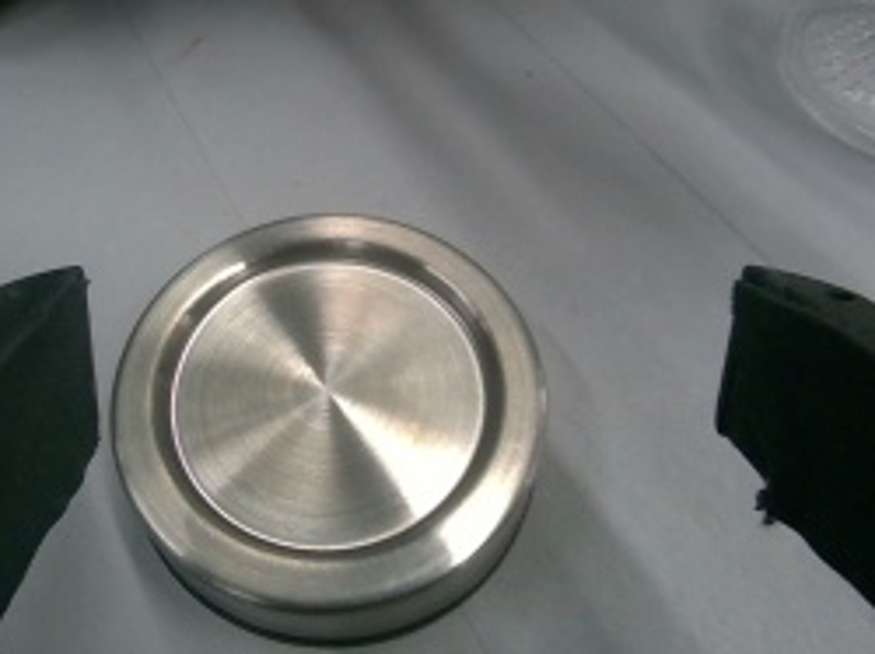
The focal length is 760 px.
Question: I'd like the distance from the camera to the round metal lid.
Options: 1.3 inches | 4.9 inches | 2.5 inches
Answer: 4.9 inches

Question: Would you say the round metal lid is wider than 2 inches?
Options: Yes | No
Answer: Yes

